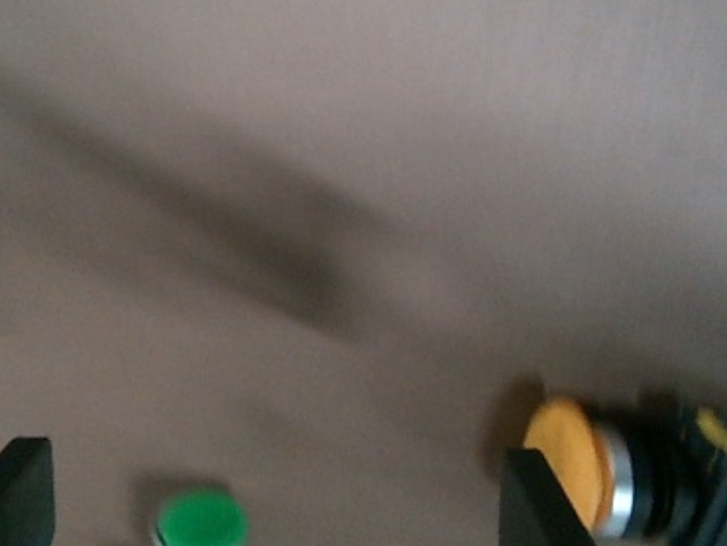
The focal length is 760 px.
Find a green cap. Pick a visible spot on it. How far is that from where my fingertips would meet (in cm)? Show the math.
Where the fingertips would meet: pixel (278, 490), depth ~ 16.4 cm
Green cap: pixel (205, 519), depth ~ 21.3 cm
Forward = object depth - fingertip depth = 21.3 - 16.4 = 4.9 cm
Right of the fingertips ~ -2.4 cm
Down from the fingertips ~ 2.7 cm
Distance = sqrt(forward**2 + right**2 + down**2) = sqrt(4.9**2 + (-2.4)**2 + 2.7**2) = 6.1 cm
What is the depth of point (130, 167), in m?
0.193
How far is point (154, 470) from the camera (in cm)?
22.6
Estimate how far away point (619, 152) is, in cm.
19.4
